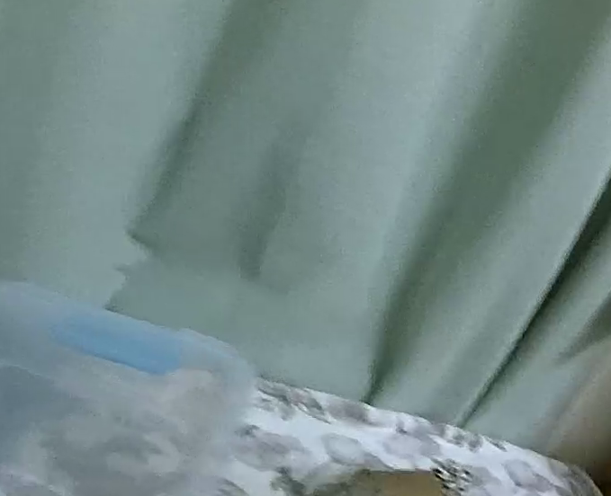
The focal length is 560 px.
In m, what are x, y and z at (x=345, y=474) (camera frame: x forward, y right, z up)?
(0.480, 0.036, -0.209)

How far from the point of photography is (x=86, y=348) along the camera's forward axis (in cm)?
34.3

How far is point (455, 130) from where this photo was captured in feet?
1.587

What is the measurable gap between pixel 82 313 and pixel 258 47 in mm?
249

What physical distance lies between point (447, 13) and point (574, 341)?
1.133ft

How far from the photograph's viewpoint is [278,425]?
1.722 feet

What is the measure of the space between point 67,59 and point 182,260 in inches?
9.37

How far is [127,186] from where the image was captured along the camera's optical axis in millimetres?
491

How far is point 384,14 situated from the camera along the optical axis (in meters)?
0.408

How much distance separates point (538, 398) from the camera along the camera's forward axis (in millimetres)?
560

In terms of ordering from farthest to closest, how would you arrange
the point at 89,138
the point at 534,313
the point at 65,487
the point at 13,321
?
1. the point at 534,313
2. the point at 89,138
3. the point at 65,487
4. the point at 13,321

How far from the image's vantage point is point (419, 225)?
52.2cm

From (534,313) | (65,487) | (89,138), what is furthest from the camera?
(534,313)

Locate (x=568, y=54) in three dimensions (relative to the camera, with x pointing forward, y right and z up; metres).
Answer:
(0.407, 0.209, 0.175)

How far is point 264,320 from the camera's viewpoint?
540 mm

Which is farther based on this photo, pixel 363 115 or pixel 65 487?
pixel 363 115

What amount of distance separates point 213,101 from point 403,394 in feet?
1.144

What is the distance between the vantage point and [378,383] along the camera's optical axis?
566 millimetres

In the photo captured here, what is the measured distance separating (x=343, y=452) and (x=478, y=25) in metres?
0.420

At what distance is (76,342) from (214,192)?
0.668 feet

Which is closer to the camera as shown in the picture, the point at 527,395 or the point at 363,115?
the point at 363,115

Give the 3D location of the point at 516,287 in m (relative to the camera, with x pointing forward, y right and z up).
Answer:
(0.486, 0.194, -0.030)

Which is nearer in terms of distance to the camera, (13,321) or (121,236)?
(13,321)
